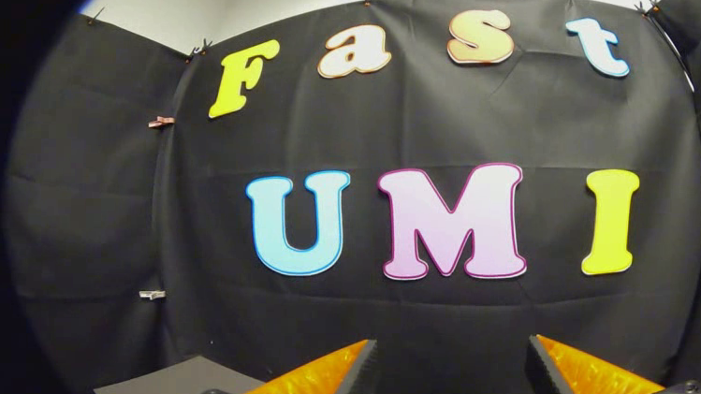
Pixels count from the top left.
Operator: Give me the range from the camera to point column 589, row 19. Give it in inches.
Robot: 23.5 in, roughly.
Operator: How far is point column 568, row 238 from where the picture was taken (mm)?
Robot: The depth is 581 mm.
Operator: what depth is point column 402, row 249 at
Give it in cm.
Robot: 72.8 cm or so.
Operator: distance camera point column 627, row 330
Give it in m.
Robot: That's 0.474 m.
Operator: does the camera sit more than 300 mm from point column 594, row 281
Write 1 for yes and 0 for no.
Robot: 1
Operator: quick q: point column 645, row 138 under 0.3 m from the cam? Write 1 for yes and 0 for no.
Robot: 0
